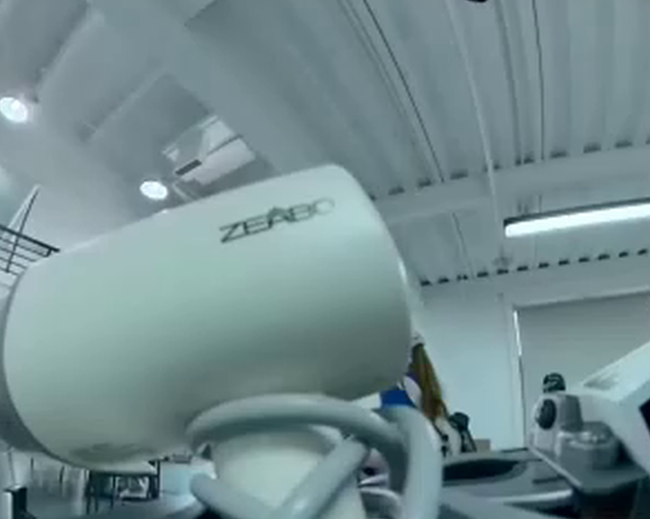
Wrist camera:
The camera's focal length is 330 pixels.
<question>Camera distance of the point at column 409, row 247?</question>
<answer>around 333 centimetres</answer>
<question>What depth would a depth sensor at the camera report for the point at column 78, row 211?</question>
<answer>around 579 centimetres</answer>
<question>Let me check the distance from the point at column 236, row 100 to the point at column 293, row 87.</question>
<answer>around 36 centimetres</answer>
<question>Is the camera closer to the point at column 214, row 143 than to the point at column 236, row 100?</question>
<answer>no</answer>
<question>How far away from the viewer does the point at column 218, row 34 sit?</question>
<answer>around 134 centimetres</answer>
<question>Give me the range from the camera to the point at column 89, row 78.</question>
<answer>around 449 centimetres</answer>
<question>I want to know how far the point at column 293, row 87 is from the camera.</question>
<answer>around 176 centimetres</answer>
